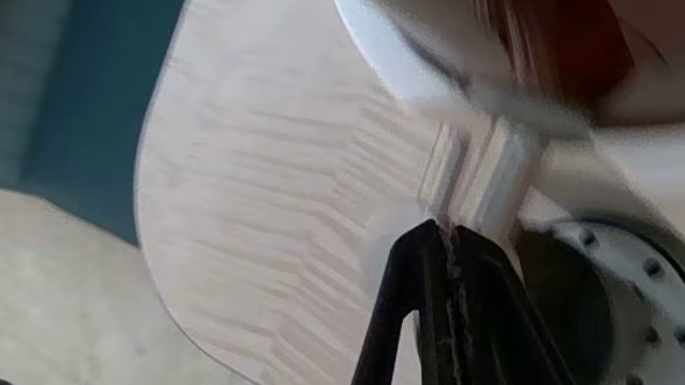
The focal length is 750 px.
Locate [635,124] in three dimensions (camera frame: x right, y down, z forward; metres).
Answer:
(0.069, -0.016, 0.176)

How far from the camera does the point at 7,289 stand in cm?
196.8

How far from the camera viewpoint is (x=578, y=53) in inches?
5.40

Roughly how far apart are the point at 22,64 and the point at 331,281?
899 millimetres

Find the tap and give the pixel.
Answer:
(484,168)

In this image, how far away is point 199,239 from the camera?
0.56 meters

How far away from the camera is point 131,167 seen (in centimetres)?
109.4

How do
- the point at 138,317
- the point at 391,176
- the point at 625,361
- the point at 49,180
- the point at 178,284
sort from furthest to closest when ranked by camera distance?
the point at 138,317 → the point at 49,180 → the point at 178,284 → the point at 391,176 → the point at 625,361

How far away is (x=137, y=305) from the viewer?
1700 mm

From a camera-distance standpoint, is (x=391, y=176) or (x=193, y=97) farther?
(x=193, y=97)

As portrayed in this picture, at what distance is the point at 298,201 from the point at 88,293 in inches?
55.82

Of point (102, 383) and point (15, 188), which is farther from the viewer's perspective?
point (102, 383)

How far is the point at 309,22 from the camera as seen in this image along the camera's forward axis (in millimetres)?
545

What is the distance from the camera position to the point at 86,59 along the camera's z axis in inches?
46.87

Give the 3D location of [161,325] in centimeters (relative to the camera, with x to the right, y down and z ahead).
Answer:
(-40.1, 29.7, 164.8)

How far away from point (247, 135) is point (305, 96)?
0.06 metres

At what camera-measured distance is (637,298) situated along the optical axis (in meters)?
0.34

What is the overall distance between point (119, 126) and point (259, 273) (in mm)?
667
